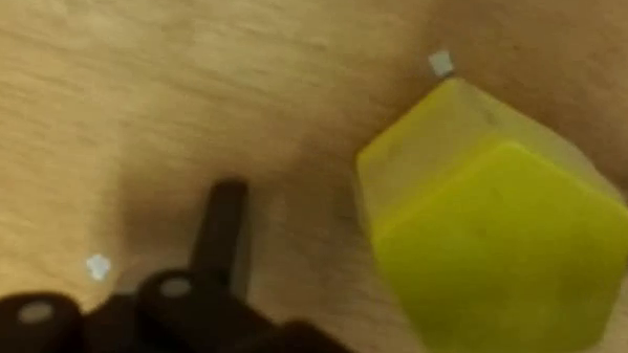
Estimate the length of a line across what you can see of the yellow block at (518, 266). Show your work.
Actual span ≈ 5.1 cm
Opposite edges: (396, 122), (587, 347)
Apparent span = √((587 − 396)² + (347 − 122)²) = 295 px
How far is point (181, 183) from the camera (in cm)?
15.7
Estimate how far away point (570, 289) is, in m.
0.12
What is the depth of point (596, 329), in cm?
12.6
